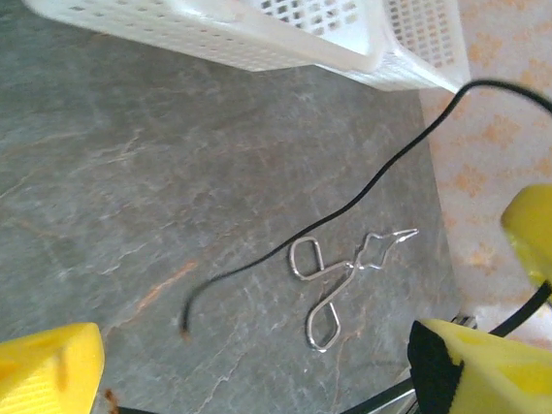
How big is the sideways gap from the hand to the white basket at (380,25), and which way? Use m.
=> 0.097 meters to the right.
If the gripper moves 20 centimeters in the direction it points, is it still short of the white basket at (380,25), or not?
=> Yes.
